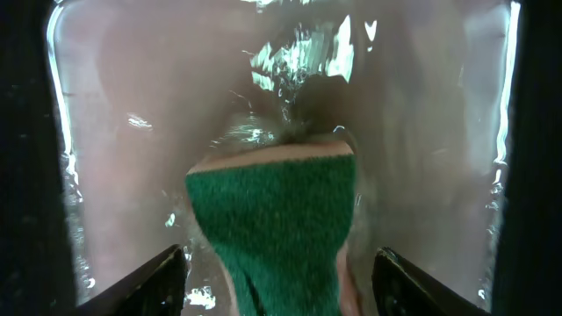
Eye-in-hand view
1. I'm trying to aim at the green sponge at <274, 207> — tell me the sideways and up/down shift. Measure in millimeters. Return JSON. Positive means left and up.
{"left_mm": 1, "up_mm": 20}
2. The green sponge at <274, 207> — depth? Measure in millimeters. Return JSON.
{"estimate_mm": 88}
